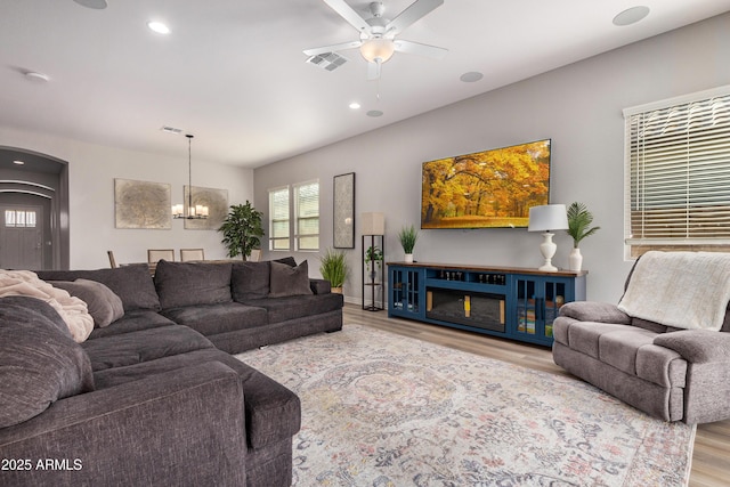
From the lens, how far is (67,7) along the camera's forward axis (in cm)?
264

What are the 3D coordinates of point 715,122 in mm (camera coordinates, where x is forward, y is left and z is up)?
(2826, -2881, 993)

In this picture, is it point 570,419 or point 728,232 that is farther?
point 728,232

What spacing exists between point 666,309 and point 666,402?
796 millimetres

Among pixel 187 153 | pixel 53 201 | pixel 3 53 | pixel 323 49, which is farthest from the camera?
pixel 53 201

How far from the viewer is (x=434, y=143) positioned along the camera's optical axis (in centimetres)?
482

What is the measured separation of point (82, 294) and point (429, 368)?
264 cm

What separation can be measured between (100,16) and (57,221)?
319 inches

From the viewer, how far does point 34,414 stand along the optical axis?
0.87 metres

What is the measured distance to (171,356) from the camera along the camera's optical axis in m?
1.89

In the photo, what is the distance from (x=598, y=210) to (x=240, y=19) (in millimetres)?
3691

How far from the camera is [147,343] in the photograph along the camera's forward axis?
2051 millimetres

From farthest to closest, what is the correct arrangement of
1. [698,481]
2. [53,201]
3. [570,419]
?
1. [53,201]
2. [570,419]
3. [698,481]

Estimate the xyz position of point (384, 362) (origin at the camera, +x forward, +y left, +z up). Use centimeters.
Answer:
(296, -17, -102)

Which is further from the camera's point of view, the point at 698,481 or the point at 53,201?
the point at 53,201

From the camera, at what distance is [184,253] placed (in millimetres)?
6477

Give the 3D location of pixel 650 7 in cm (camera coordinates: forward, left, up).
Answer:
(268, -222, 184)

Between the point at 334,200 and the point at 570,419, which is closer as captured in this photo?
the point at 570,419

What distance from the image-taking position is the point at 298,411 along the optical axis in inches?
54.7

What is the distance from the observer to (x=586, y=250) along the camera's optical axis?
11.4ft

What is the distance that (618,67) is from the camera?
330cm

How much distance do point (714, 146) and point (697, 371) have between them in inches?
80.2

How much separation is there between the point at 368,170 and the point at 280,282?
2.65 meters
